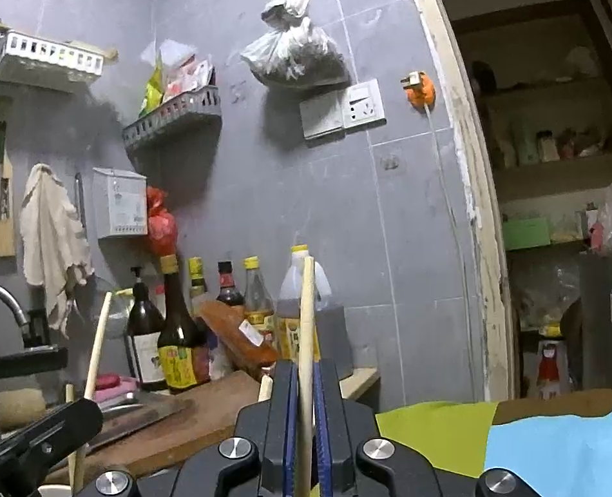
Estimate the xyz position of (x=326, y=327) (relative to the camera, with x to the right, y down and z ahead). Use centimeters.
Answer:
(3.6, 13.8, 68.3)

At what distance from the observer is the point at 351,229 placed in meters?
0.752

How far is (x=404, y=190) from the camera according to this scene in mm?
700

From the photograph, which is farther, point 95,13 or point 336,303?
point 95,13

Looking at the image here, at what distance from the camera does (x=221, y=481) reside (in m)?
0.068

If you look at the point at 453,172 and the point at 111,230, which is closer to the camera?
the point at 453,172

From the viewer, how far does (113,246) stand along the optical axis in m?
0.855

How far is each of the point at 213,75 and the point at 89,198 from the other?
42.6 cm

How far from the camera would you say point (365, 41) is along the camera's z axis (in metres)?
0.720

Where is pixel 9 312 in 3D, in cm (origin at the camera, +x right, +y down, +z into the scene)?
(-58.6, 11.9, 61.5)

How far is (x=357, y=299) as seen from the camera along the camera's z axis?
749 mm

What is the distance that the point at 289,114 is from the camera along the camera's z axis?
80.9 cm

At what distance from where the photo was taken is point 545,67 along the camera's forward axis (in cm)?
159.0

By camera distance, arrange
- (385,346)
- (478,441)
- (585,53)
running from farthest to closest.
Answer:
(585,53) → (385,346) → (478,441)

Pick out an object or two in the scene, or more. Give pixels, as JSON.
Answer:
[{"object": "upright chopstick", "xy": [306, 321]}]

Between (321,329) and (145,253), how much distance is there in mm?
511

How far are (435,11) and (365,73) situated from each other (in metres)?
0.199

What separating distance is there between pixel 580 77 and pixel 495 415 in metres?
1.887
